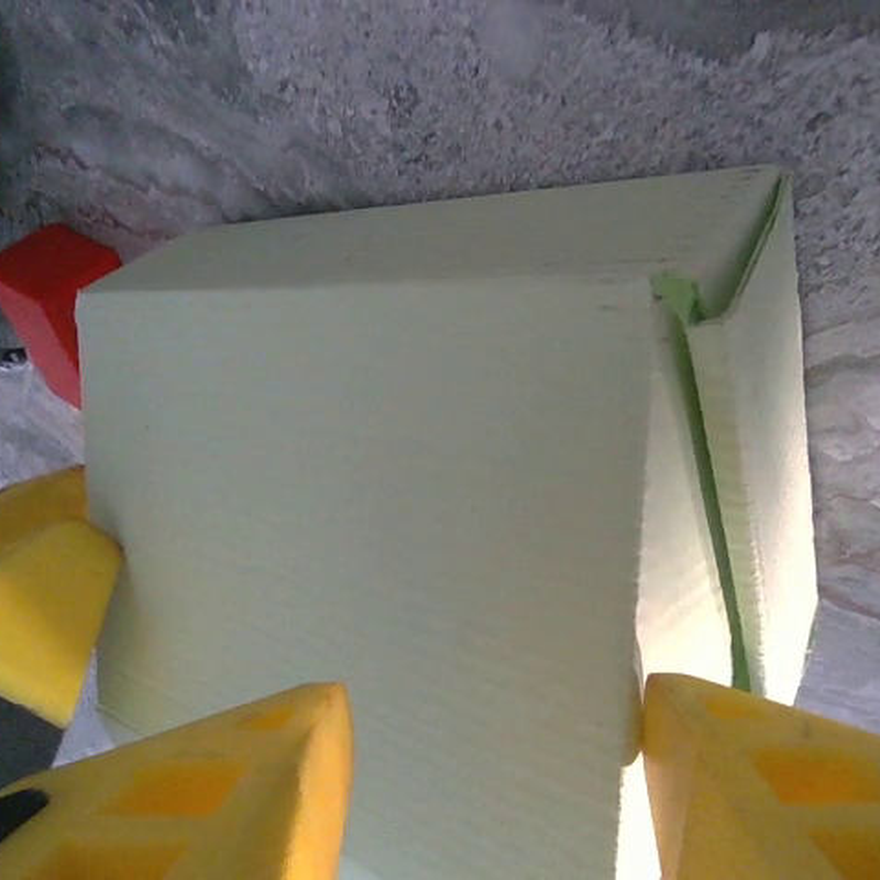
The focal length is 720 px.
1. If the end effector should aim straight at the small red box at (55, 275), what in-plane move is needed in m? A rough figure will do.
0.14m left / 0.02m up
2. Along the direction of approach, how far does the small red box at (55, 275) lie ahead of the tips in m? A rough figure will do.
0.15m
